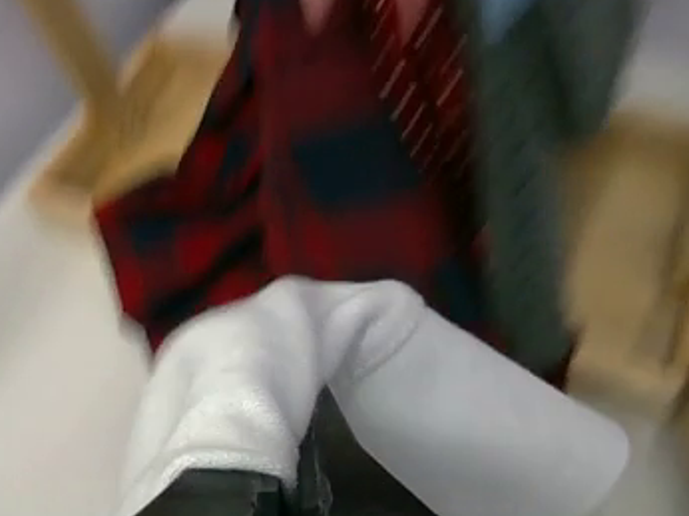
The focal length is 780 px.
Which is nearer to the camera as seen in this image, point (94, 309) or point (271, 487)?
point (271, 487)

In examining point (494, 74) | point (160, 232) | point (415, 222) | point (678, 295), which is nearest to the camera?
point (494, 74)

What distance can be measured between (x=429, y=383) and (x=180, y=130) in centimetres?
67.7

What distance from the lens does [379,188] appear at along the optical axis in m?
0.368

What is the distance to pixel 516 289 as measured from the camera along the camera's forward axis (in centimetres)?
38.0

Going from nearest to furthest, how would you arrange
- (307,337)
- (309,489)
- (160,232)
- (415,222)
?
(309,489), (307,337), (415,222), (160,232)

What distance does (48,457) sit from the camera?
1.985ft

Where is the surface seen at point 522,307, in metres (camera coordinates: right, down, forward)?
(0.088, 0.025, 0.390)

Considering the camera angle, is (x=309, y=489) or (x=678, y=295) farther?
(x=678, y=295)

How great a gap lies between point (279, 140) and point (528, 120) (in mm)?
112

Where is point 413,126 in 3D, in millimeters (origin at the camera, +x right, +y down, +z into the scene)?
(30, -59, 356)

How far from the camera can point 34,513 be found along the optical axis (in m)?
0.578

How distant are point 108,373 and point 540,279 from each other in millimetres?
401

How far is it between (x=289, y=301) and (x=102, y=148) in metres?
0.664

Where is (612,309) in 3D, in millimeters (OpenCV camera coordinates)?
(198, 39, 589)

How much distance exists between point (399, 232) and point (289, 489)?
0.954 feet

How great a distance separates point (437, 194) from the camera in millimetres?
374

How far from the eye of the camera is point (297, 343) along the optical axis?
0.134 m

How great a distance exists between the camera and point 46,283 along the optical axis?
28.08 inches

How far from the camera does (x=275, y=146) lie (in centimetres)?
37.0

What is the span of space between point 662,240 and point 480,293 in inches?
11.27

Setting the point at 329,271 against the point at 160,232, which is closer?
the point at 329,271

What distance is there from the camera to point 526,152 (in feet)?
1.109
